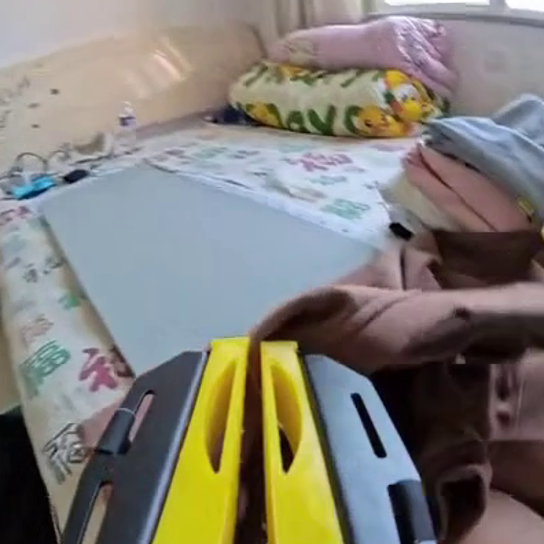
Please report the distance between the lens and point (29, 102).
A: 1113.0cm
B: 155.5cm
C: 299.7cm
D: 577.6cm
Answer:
B
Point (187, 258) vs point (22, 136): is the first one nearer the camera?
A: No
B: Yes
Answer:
B
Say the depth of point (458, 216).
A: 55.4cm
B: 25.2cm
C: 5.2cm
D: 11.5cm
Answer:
A
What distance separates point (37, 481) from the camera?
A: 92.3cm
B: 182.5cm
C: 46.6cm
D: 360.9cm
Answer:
C
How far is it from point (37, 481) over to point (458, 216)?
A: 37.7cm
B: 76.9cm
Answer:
B
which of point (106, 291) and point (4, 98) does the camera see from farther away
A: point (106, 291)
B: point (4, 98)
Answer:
B
